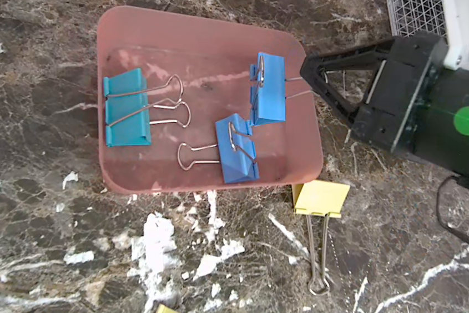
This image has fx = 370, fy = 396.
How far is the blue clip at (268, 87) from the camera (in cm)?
28.4
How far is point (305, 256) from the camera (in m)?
0.335
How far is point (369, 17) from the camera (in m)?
0.475
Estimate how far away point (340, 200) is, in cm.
35.2
